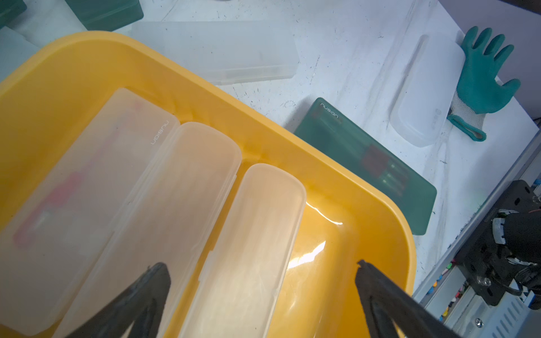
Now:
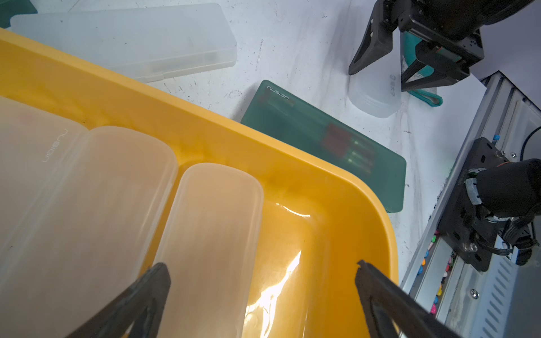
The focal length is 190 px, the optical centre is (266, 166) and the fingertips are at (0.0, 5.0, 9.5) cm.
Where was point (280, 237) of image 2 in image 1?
[312, 234]
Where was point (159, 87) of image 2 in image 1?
[230, 92]
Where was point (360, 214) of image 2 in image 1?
[387, 230]
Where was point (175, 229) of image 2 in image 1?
[235, 213]
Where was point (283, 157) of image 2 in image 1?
[325, 168]
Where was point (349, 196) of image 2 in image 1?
[379, 212]
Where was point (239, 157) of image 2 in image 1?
[289, 162]
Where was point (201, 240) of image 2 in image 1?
[253, 226]
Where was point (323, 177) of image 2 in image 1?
[357, 192]
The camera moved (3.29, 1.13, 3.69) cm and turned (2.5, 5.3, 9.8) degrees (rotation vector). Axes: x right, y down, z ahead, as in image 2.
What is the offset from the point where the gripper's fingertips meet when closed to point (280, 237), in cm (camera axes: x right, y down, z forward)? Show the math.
In image 1: (312, 234)
Lens distortion: small
With the camera's turn undone = (312, 234) rotated by (-2.5, -5.3, -9.8) degrees = (306, 235)
Disparity in x = 306 - 280 = 26 px
Pixels from centre = 306 - 266 = 40 px
Depth = (focal length · move right - pixels from centre · move ahead) / disparity = (190 · 3.29 - 40 · 3.69) / 26 = (625.1 - 147.6) / 26 = 477.5 / 26 = 18.4 cm
Right of the camera ≈ 1.3 cm
Down from the camera ≈ 6.4 cm
From the fingertips = (right, down, depth) - fingertips = (1.3, 6.4, 18.4) - (0.0, 5.0, 9.5) = (1.3, 1.4, 8.9) cm
Is that point where the fingertips would close? no
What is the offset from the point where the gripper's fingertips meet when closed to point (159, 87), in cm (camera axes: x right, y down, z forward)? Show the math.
In image 1: (230, 92)
Lens distortion: small
With the camera's turn undone = (230, 92) rotated by (-2.5, -5.3, -9.8) degrees = (201, 108)
Disparity in x = 201 - 159 = 42 px
Pixels from centre = 201 - 266 = -65 px
Depth = (focal length · move right - pixels from centre · move ahead) / disparity = (190 · 3.29 - (-65) · 3.69) / 42 = (625.1 - (-239.85)) / 42 = 864.95 / 42 = 20.6 cm
Right of the camera ≈ -11.6 cm
Down from the camera ≈ -8.0 cm
From the fingertips = (right, down, depth) - fingertips = (-11.6, -8.0, 20.6) - (0.0, 5.0, 9.5) = (-11.6, -13.0, 11.1) cm
Is that point where the fingertips would close? no
